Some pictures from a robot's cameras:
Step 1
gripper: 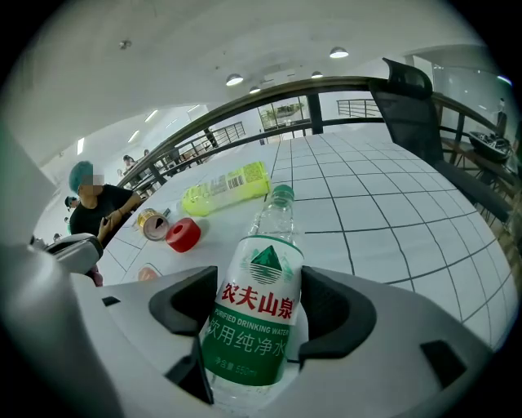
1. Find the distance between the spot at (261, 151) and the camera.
Roughly 21 inches.
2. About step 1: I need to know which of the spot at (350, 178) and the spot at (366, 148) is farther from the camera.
The spot at (366, 148).
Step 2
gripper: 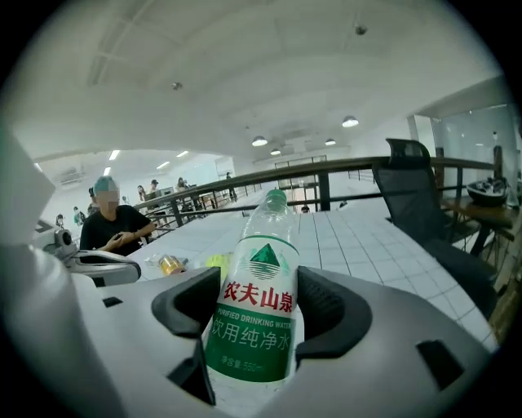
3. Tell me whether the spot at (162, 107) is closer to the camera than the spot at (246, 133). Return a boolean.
True
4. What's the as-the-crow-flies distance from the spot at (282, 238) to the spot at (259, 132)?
Roughly 245 inches.
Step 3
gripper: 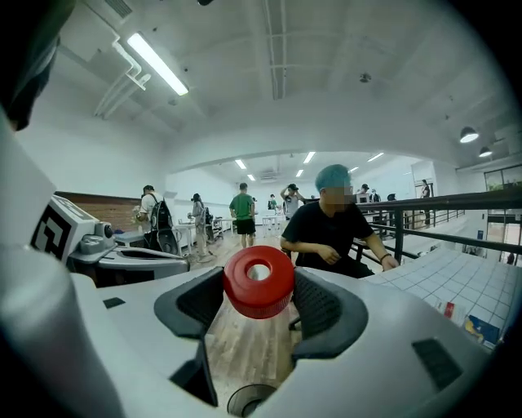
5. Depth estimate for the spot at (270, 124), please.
Roughly 87 inches.
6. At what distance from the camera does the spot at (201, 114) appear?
Roughly 85 inches.
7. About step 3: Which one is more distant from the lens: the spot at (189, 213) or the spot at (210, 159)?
The spot at (189, 213).
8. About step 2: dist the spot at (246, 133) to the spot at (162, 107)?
Roughly 150 inches.
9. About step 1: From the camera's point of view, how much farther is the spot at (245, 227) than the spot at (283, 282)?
Roughly 4 inches.
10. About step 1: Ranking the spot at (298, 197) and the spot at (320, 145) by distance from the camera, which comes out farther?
The spot at (320, 145).
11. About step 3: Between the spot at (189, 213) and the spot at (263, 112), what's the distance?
Roughly 131 inches.
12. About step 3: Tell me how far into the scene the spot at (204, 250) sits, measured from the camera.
Roughly 112 inches.
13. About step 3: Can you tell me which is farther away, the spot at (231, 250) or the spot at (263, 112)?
The spot at (231, 250).
